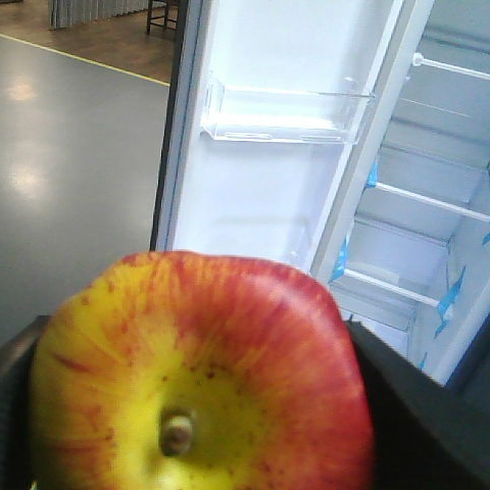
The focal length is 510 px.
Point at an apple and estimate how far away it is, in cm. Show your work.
Position in the image: (195, 372)
Opposite edges: (31, 371), (358, 371)
Span in pixels = 358 - 31 = 327 px
Physical span ~ 5.9 cm
Depth = focal length * physical span / span in pixels = 510 * 5.9 / 327 = 9.2 cm
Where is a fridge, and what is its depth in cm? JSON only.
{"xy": [347, 137], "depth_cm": 89.6}
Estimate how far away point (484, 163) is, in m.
1.40
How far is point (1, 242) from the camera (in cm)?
225.1
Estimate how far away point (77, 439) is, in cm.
8.5
